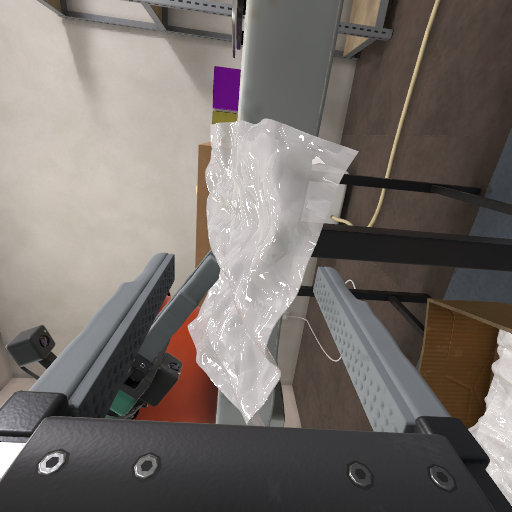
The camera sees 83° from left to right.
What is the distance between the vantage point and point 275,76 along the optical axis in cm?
17.1

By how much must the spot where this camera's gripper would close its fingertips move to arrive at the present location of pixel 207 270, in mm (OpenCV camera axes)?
(-33, 2, 65)

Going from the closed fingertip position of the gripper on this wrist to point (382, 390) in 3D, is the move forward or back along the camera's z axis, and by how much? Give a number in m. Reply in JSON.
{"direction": "back", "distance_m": 0.080}

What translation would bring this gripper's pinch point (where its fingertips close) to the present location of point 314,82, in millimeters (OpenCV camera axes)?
(40, -113, 5)

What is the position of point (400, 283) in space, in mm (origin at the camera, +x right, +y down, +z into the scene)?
(615, 117, 1236)

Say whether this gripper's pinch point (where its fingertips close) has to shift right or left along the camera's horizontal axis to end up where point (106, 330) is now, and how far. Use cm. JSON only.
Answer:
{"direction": "left", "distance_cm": 4.3}

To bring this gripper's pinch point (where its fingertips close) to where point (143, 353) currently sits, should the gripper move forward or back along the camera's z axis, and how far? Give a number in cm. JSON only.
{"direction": "forward", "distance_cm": 6.9}

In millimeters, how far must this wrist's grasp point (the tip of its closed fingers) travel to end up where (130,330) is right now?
79

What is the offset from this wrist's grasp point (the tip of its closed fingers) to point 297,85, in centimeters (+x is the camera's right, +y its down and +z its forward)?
(3.0, -11.1, 0.5)

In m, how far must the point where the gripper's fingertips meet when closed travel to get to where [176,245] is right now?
2.191

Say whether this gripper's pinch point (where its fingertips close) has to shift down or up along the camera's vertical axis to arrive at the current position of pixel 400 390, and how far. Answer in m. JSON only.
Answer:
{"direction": "down", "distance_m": 0.029}

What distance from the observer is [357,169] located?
68.65 inches

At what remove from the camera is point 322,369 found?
6.860ft

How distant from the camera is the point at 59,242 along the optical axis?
220.0cm

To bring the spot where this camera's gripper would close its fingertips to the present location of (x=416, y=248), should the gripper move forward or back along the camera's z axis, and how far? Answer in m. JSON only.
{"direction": "forward", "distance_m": 0.107}

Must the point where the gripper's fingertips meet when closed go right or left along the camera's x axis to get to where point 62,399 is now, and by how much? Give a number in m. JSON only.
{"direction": "left", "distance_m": 0.040}

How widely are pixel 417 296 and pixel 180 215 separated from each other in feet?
5.504

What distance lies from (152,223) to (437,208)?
1.835m

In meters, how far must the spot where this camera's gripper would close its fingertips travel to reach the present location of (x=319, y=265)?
2.219

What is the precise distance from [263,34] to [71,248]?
250.2 centimetres
